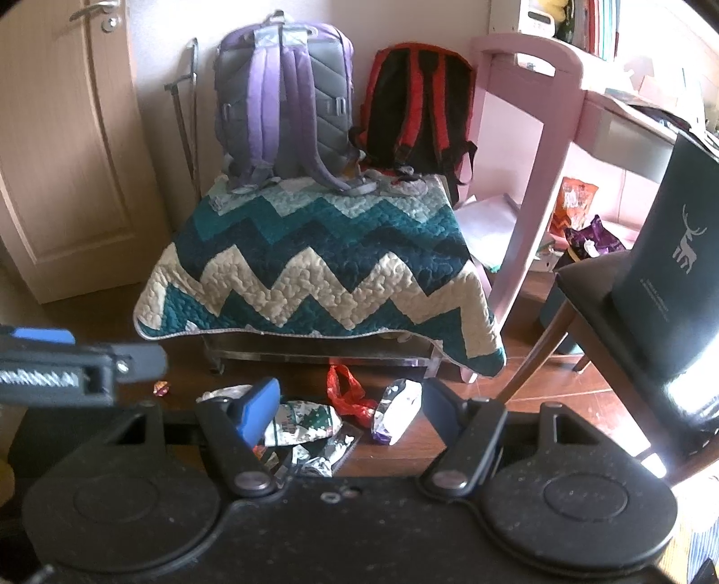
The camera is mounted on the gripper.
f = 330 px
What's the distance from my viewpoint to the spot at (117, 273)?
(A) 975mm
(B) 519mm
A
Please report the distance between the lens and the spot at (535, 429).
(A) 76mm
(B) 50mm
A
From where the camera sits, does the spot at (638, 310) lie nearer than the spot at (153, 116)?
(A) Yes
(B) No
A
Is the spot at (519, 129) nearer the camera than the spot at (75, 283), or is it the reverse?
(A) the spot at (75, 283)
(B) the spot at (519, 129)
B
What's the distance to the spot at (285, 504) from the camera position?
(A) 51mm
(B) 35mm
A
